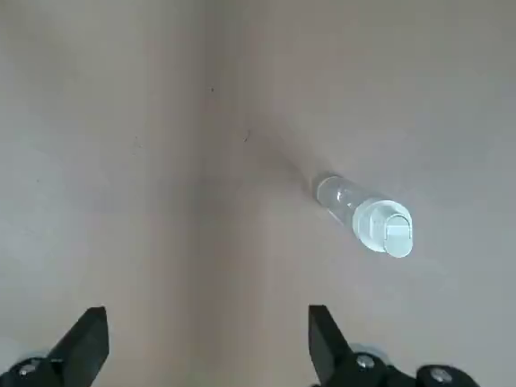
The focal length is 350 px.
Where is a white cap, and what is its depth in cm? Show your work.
Location: (381, 221)
Edges: (353, 216), (412, 234)
Size in the image = √((412 − 353)² + (234 − 216)²) = 62 px
Physical size ≈ 6.8 cm
Depth = focal length × physical size / size in the image = 350 × 6.8 / 62 = 38.4 cm
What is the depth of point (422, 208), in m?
0.60
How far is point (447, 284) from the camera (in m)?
0.62
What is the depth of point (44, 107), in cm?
59.9
